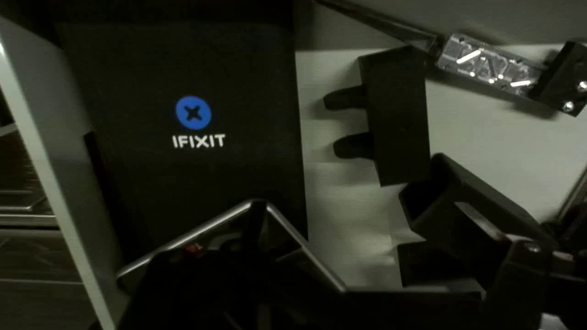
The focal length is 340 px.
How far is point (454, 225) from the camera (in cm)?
15.4
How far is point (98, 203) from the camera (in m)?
0.241
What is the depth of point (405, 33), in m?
0.198
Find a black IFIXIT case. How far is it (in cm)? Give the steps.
Location: (192, 183)
Edges: (92, 126), (298, 112)
Span in pixels = sqrt((298 - 92)^2 + (126 - 112)^2) = 206 px
True span ≈ 12.6 cm
Distance = focal length * true span / span in pixels = 340 * 12.6 / 206 = 20.8 cm
